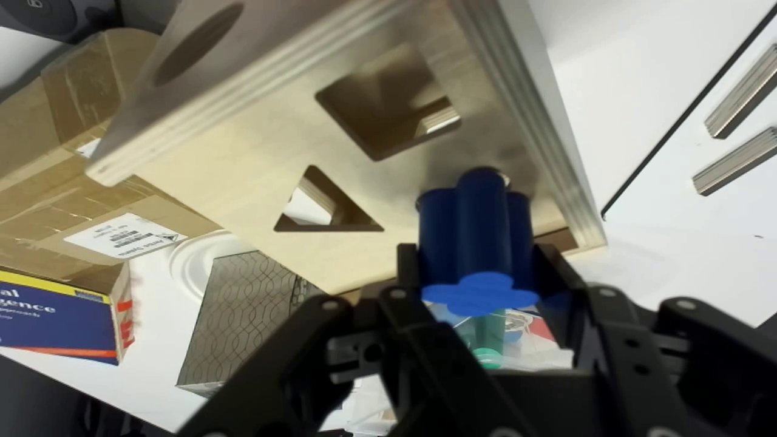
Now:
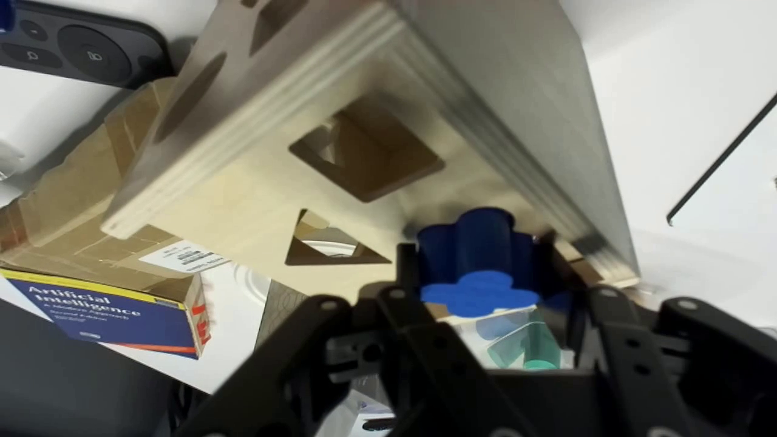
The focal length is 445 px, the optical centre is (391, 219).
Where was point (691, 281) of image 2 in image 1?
[620, 277]
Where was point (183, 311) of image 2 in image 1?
[108, 305]
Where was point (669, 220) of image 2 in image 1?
[603, 214]
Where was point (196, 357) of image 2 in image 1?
[116, 362]
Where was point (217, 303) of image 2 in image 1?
[145, 300]
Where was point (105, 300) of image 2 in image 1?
[14, 292]
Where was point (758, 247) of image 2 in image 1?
[676, 244]
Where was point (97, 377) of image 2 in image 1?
out of view
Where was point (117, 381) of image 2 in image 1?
[9, 403]
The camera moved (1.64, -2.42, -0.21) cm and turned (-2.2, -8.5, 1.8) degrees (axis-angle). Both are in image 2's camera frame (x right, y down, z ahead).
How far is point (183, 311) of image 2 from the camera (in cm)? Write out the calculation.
Same point in image 1: (108, 305)
Lens distortion: small
Without the rotation = (108, 305) rotated by (2.2, 8.5, -1.8) degrees = (197, 289)
Shift in y = 289 - 311 = -22 px
Pixels from centre = 289 - 219 = 70 px
Depth = (focal length × move down - pixels from centre × move ahead) / shift = (445 × (-2.42) - 70 × (-0.21)) / (-22) = (-1076.9 - (-14.7)) / (-22) = -1062.2 / (-22) = 48.3 cm
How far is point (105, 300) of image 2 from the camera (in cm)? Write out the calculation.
Same point in image 1: (14, 292)
Lens distortion: small
Without the rotation = (14, 292) rotated by (2.2, 8.5, -1.8) degrees = (119, 278)
Shift in y = 278 - 300 = -22 px
Pixels from centre = 278 - 219 = 59 px
Depth = (focal length × move down - pixels from centre × move ahead) / shift = (445 × (-2.42) - 59 × (-0.21)) / (-22) = (-1076.9 - (-12.39)) / (-22) = -1064.51 / (-22) = 48.4 cm
